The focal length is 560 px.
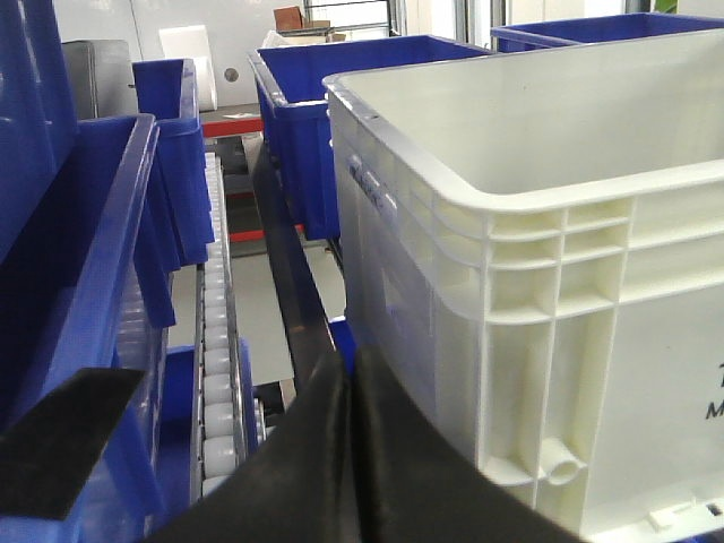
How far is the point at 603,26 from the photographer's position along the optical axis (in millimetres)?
1125

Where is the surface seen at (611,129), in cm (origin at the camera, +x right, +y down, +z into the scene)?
(23.9, -10.7, 51.2)

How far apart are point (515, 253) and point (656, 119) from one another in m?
0.40

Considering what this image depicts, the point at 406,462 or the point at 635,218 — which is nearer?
the point at 406,462

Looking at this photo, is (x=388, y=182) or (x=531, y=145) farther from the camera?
(x=531, y=145)

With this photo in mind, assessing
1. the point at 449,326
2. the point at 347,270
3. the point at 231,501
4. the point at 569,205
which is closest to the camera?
the point at 231,501

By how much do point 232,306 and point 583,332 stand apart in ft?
1.41

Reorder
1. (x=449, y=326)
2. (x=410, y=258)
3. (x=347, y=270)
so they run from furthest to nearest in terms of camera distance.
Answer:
(x=347, y=270) > (x=410, y=258) > (x=449, y=326)

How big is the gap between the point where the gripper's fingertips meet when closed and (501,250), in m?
0.11

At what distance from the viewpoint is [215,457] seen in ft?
1.26

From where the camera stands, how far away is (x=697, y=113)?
1.731 ft

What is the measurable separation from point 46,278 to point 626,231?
554 mm

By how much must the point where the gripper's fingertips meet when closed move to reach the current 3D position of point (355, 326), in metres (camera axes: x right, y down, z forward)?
(0.006, 0.040, 0.373)

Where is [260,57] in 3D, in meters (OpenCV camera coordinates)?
(-0.161, -0.349, 1.030)

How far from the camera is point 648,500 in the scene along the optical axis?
0.996ft

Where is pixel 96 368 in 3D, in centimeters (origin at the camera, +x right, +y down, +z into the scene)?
(-9.5, 4.6, 21.2)

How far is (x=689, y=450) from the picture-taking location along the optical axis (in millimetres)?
293

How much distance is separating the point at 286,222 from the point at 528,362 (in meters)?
0.50

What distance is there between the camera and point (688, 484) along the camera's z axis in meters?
0.31

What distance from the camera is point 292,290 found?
54.7 cm

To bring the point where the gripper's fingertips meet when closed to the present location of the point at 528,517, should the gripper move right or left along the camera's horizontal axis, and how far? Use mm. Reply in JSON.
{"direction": "right", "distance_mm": 20}

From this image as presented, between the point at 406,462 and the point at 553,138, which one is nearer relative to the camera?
the point at 406,462

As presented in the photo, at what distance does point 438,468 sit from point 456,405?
0.653 ft

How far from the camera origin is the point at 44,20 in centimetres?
45.4

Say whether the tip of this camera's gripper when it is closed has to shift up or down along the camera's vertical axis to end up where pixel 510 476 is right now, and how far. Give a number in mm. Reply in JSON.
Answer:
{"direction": "down", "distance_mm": 78}

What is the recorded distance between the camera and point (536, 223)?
0.20 m

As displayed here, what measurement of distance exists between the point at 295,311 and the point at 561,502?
0.28 m
